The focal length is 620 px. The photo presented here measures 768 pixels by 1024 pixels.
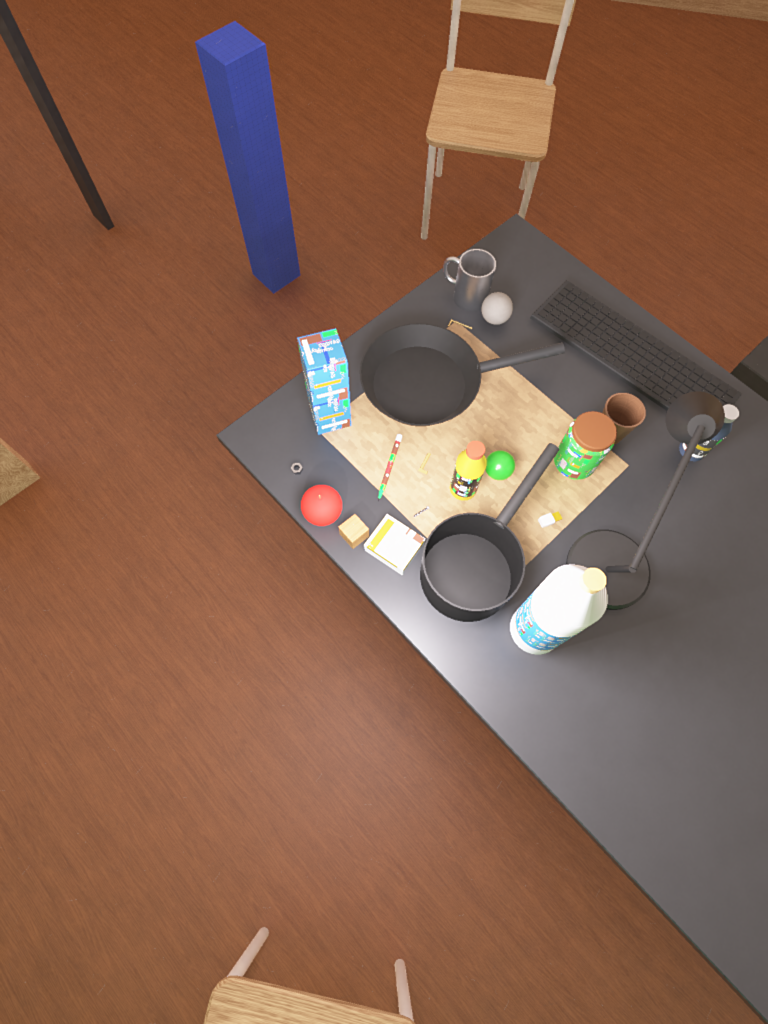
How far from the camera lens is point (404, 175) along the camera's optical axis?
2.80 metres

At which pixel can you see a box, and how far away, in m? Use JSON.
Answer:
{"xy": [394, 544], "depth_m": 1.099}

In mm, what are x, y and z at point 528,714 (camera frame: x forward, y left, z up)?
(1023, -238, -334)

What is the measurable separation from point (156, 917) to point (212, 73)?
93.75 inches

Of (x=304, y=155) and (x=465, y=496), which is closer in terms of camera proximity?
(x=465, y=496)

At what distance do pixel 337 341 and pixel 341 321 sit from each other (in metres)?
1.53

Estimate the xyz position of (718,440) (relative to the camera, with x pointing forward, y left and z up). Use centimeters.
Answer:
(112.8, -60.8, 13.0)

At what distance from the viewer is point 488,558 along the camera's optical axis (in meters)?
1.12

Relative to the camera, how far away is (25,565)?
2085mm

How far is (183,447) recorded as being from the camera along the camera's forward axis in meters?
2.26

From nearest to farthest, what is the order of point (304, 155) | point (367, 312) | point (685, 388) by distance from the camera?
point (685, 388), point (367, 312), point (304, 155)

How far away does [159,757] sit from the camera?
186.5cm

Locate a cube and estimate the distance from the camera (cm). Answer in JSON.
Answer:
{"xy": [353, 531], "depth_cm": 110.0}

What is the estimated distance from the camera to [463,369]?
1.27 metres

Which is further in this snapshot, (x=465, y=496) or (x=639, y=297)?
(x=639, y=297)

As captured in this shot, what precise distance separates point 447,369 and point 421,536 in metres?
0.38

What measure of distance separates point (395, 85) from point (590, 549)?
9.491ft

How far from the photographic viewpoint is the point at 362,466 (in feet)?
3.91

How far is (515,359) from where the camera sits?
48.09 inches
